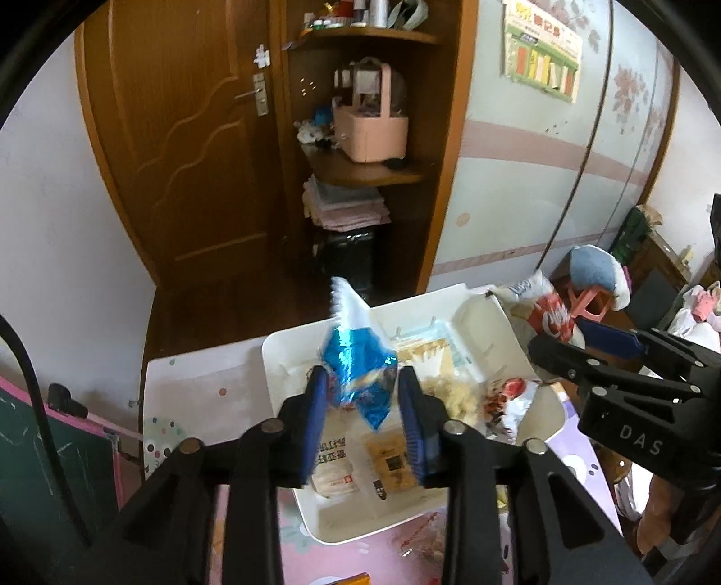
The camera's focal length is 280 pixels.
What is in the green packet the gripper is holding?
The packet in the gripper is blue and white, not green, and its contents can't be seen.
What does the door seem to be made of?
The door seems to be made of brown wood.
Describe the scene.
A black gripper holds a shiny blue and white packet above a white bin of packaged items on a table. Behind it are a brown door, corner shelves holding a pink basket and other things, and pale wardrobe doors with a floral pattern. Assorted household items are piled up on the right.
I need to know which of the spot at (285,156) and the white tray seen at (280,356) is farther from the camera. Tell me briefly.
It would be the spot at (285,156).
